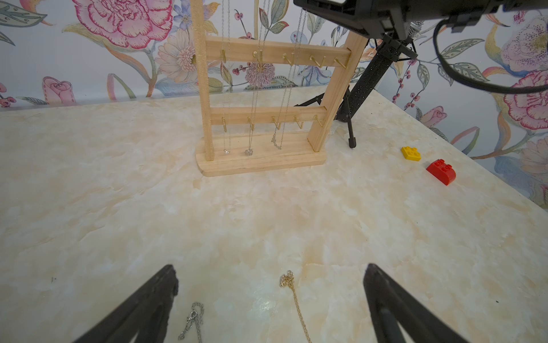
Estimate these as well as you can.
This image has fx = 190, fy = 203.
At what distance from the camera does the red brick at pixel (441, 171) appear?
roughly 403 millimeters
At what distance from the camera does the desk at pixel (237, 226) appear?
roughly 275 millimeters
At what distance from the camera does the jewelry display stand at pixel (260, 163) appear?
roughly 347 millimeters
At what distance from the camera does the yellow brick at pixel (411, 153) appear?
roughly 433 millimeters
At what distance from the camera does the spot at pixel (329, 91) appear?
roughly 325 millimeters
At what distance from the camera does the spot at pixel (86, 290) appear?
roughly 203 millimeters
